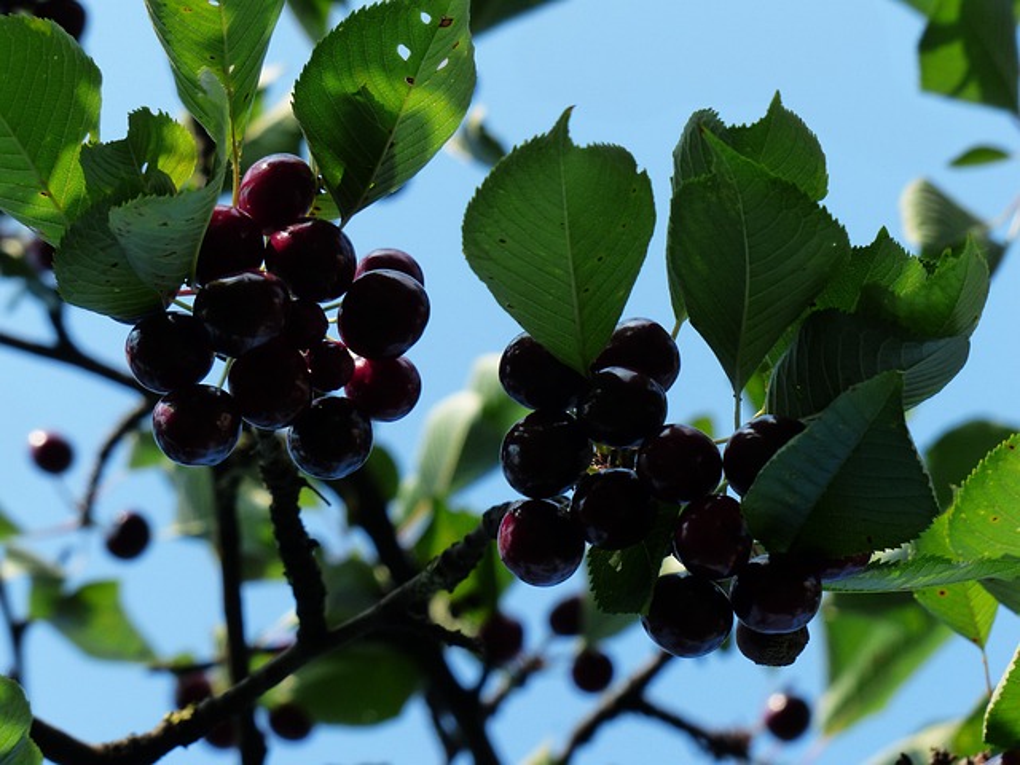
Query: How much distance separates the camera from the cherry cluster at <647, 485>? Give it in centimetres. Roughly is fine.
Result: 41 centimeters
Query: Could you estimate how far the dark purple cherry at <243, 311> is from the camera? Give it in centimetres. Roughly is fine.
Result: 40 centimeters
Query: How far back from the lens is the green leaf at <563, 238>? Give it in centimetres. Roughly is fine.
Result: 40 centimeters
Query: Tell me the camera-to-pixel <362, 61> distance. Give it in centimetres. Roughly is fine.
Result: 42 centimeters
